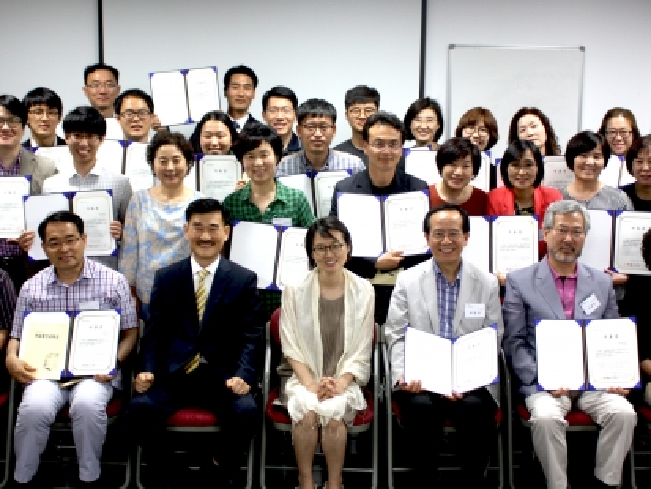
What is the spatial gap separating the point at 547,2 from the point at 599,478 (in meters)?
4.68

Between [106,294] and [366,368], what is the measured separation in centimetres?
137

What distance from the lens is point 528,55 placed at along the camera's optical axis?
6924mm

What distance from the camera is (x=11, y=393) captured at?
12.3 ft

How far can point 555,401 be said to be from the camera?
3.64 metres

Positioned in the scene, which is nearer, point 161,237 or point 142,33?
point 161,237

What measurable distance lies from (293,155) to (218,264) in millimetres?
1167

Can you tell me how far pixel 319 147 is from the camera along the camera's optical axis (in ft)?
14.9

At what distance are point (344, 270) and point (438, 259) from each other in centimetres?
47

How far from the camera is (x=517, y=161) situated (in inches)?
167

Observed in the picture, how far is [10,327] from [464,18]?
188 inches

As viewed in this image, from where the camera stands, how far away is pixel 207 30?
22.0 feet

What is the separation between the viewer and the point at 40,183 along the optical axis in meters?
4.46

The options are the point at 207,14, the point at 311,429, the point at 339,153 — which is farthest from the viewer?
the point at 207,14

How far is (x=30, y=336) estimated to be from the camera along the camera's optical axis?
376cm

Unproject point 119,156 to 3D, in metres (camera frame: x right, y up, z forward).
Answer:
(-1.31, 0.55, 4.82)

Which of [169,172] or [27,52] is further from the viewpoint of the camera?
[27,52]

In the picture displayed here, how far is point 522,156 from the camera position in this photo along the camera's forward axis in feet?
13.8

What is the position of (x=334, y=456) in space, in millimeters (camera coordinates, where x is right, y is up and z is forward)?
(44, -1003, 3637)

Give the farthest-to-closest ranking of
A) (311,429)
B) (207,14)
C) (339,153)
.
(207,14) > (339,153) > (311,429)

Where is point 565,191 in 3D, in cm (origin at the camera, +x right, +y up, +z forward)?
(142, 31, 455)

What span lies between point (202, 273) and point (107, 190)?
2.61ft

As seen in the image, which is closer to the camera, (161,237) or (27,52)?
(161,237)
